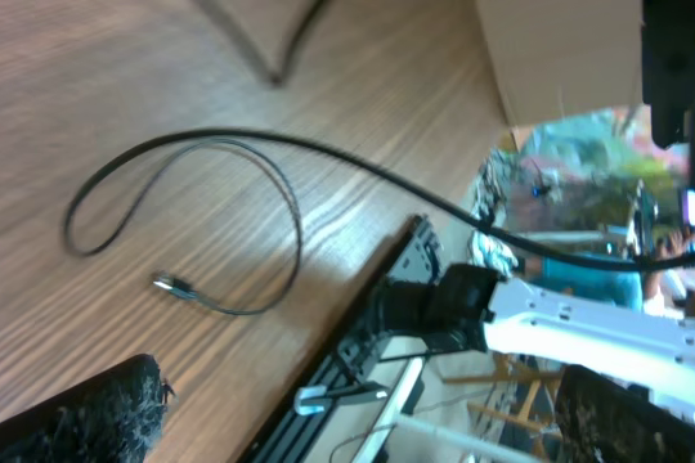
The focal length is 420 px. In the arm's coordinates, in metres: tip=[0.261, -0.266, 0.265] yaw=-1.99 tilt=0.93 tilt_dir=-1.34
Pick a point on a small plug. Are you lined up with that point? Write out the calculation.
Small plug: at (174, 284)
Spot straight below the gripper: (65, 291)
Gap right in the image ~ 0.075 m
Gap up in the image ~ 0.001 m
Image right, in the arm's axes = (cos(yaw), sin(yaw)) = (cos(-1.99), sin(-1.99)) = (-0.407, -0.913)
Image up, in the arm's axes = (-sin(yaw), cos(yaw)) = (0.913, -0.407)
Move = gap right * image right + gap up * image up = 0.075 * (-0.407, -0.913) + 0.001 * (0.913, -0.407) = (-0.030, -0.069) m
Target = tip + move = (0.261, -0.266) + (-0.030, -0.069) = (0.231, -0.335) m
Length of the move = sqrt((-0.030)**2 + (-0.069)**2) = 0.075 m
Lined up (within 0.02 m)? 0.075 >= 0.02, so no
